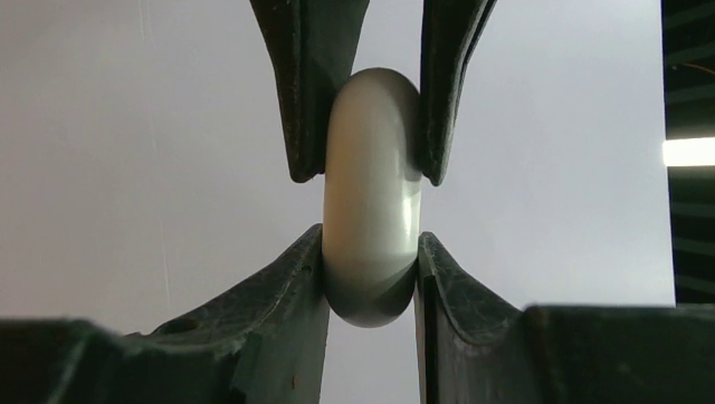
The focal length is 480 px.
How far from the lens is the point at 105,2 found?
0.481 m

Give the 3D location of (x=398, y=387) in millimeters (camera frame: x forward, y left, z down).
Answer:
(564, -48, 216)

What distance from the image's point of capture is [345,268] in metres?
0.120

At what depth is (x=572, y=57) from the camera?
0.577 m

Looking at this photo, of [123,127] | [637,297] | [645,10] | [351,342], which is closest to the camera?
[123,127]

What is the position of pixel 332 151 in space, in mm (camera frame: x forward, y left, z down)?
(115, 6, -12)

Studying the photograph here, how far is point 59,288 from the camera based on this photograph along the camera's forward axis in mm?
489

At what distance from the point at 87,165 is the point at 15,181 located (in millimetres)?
62

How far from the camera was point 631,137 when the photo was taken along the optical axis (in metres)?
0.605

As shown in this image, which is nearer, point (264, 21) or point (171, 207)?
point (264, 21)

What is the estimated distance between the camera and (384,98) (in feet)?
0.364

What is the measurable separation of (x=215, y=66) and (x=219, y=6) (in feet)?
0.212

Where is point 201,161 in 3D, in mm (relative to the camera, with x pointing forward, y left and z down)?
(517, 164, -44)

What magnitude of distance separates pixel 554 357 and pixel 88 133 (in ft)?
1.763

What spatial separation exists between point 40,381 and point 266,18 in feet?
0.299

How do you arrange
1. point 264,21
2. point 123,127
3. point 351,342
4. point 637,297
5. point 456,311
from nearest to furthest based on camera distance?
point 456,311 < point 264,21 < point 123,127 < point 351,342 < point 637,297

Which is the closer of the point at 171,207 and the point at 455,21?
the point at 455,21

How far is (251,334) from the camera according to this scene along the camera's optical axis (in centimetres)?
7.2

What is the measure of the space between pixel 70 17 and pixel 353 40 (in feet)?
1.486

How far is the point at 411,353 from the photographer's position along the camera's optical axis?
56.3 cm

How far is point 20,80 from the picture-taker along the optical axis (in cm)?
46.7

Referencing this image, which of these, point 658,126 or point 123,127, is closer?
point 123,127

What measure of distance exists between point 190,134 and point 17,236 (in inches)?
7.23
